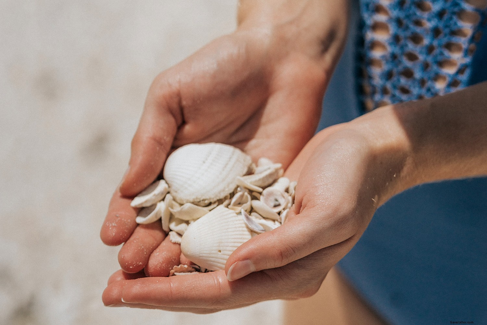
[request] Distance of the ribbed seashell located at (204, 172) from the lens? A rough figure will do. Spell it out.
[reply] Thirty-four centimetres.
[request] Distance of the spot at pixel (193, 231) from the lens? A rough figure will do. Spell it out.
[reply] Thirty-one centimetres.
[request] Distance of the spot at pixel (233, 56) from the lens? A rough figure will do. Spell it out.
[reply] Thirty-seven centimetres.
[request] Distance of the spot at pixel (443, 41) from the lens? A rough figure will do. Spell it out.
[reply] Thirty-seven centimetres.
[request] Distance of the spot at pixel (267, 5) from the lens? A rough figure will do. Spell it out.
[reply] Forty-one centimetres.
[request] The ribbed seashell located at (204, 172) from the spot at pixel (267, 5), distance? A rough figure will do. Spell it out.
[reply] Thirteen centimetres.
